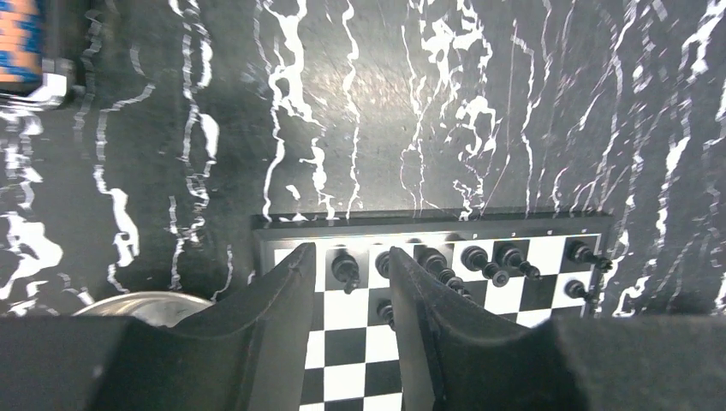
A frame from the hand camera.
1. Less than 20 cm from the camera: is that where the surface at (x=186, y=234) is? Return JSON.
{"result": false}
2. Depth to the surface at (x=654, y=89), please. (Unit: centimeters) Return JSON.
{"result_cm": 29.0}
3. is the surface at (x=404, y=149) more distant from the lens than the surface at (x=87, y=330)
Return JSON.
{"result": true}
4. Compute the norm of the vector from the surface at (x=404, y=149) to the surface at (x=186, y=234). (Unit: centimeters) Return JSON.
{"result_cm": 15.9}
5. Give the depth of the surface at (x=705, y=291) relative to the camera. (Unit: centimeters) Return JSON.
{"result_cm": 36.3}
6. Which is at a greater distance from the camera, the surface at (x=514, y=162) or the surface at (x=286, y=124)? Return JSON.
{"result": "surface at (x=514, y=162)"}
